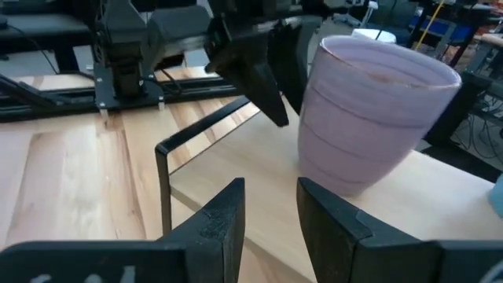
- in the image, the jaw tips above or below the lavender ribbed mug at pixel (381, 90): Below.
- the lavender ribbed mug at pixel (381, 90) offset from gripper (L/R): 5.9cm right.
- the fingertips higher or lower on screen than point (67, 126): Lower.
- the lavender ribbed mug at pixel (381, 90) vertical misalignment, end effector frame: 3.5cm up.
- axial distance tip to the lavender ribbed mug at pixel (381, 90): 3.9cm.
